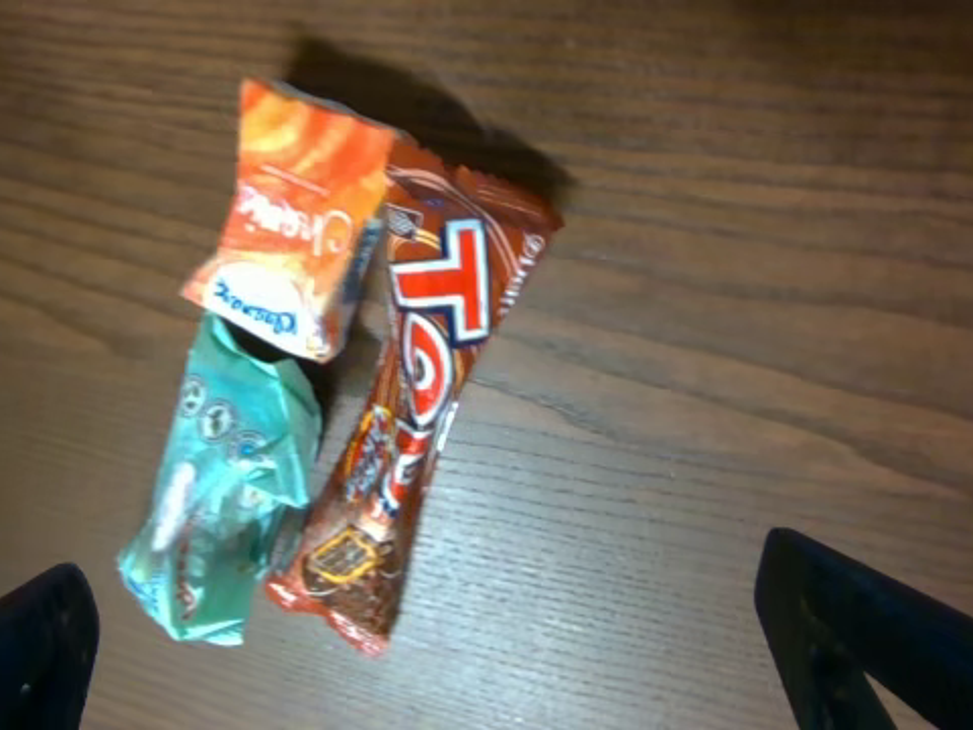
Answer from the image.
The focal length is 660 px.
If this photo were turned upside down, would the green packet seen at (230, 503) show up to the left or right of the orange-brown packet seen at (467, 226)?
Answer: Right.
Which direction, as seen by the camera, would carry the orange-brown packet seen at (467, 226) toward the orange packet seen at (278, 282) rather than away from it: right or left?
Answer: Left.
In top-left-origin pixel coordinates, is the y of the orange-brown packet seen at (467, 226) minus the y of the green packet seen at (230, 503) negative or positive?
Answer: Negative.
